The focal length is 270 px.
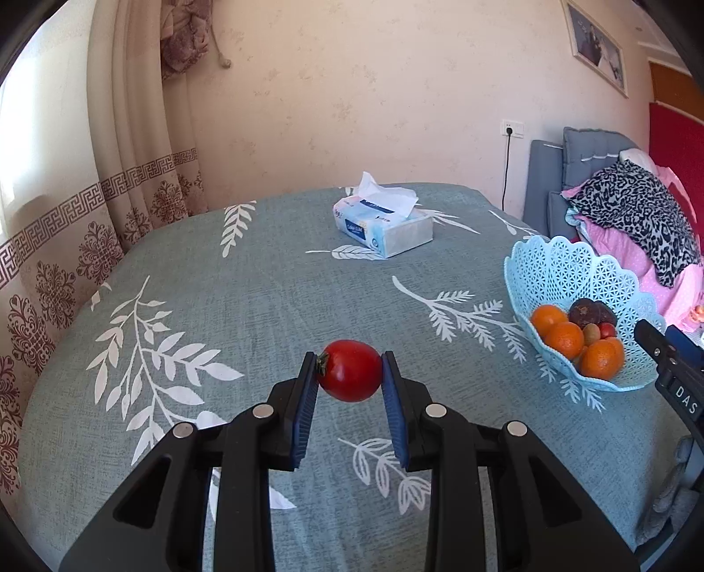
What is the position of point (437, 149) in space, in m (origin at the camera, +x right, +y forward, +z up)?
(0.410, 1.090, 0.654)

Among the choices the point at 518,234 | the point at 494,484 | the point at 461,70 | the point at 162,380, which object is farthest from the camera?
the point at 461,70

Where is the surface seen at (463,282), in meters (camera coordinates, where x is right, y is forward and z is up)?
(0.135, 0.299, 0.009)

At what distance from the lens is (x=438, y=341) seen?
233mm

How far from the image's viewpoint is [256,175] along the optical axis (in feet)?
3.29

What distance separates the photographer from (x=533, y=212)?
1.27 meters

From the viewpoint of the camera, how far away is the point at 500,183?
48.83 inches

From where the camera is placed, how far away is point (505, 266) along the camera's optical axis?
0.22 meters

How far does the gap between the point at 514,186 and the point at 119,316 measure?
5.652 ft

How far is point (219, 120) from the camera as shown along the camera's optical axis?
32.89 inches

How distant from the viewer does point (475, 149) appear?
111.2cm

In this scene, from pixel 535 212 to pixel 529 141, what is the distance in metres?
0.42

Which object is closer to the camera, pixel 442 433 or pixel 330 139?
pixel 442 433

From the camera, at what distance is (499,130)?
106.4 cm

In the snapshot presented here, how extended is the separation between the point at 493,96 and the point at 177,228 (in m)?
1.46

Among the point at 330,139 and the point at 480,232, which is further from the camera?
the point at 330,139

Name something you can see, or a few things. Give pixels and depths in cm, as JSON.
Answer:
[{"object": "leaf-print tabletop", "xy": [198, 286], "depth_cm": 32.0}]

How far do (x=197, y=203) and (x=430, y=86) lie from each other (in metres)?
1.11
